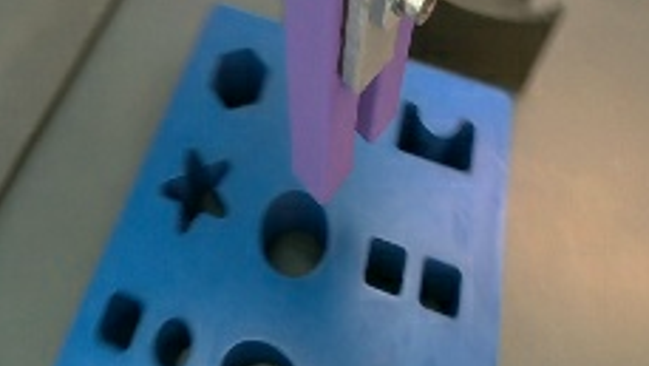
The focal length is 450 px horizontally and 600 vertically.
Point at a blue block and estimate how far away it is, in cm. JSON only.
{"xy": [398, 313], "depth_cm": 25.0}
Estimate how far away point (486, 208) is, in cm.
27.6
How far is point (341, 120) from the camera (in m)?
0.17
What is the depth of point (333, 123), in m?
0.16
